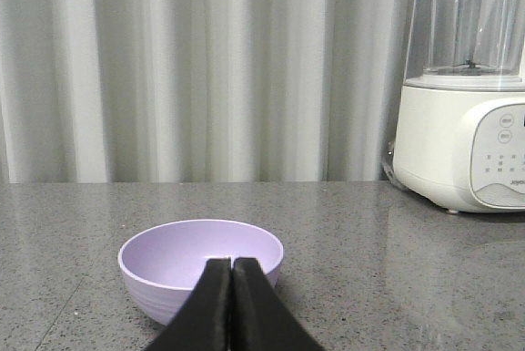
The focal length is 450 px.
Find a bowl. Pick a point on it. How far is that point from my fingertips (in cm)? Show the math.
Where the fingertips would meet: pixel (234, 290), depth ≈ 12.0 cm
Bowl: pixel (162, 261), depth ≈ 40.4 cm
Forward = object depth - fingertip depth = 40.4 - 12.0 = 28.4 cm
Right of the fingertips ≈ -6.5 cm
Down from the fingertips ≈ 4.5 cm
Total distance = √(forward² + right² + down²) = √(28.4² + (-6.5)² + 4.5²) = 29.5 cm
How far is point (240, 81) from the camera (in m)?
0.735
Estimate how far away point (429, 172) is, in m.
0.609
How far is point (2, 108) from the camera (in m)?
0.742
